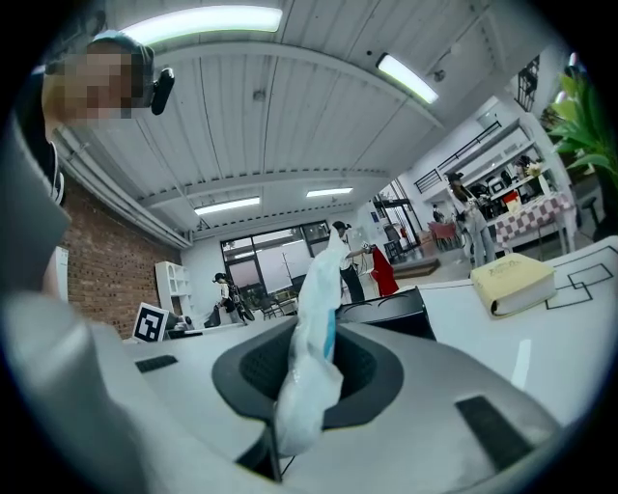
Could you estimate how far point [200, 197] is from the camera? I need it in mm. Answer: Around 2397 millimetres.
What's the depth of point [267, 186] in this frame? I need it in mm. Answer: It's roughly 2914 millimetres from the lens.
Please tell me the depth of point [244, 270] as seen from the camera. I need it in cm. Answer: 407.9 centimetres or so.
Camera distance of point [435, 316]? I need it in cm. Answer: Depth: 27.9 centimetres.
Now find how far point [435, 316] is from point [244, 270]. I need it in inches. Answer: That's roughly 174.7 inches.
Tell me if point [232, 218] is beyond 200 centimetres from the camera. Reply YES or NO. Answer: YES.
